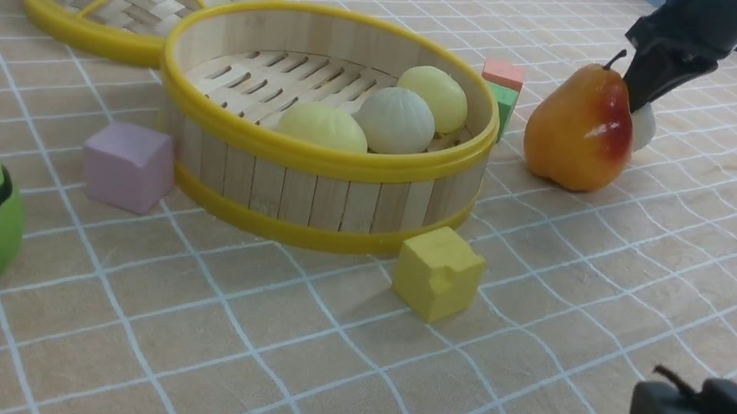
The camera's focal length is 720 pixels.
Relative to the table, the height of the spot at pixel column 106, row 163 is 29 millimetres.
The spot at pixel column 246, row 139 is 58 millimetres above the table.
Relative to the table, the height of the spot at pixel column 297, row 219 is 17 millimetres.
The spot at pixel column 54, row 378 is 0 millimetres above the table.
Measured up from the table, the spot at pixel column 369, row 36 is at 56 millimetres.
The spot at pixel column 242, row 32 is 47 millimetres above the table.
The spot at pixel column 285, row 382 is 0 millimetres above the table.
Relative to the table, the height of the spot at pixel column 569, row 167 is 32 millimetres.
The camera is 254 millimetres above the table.
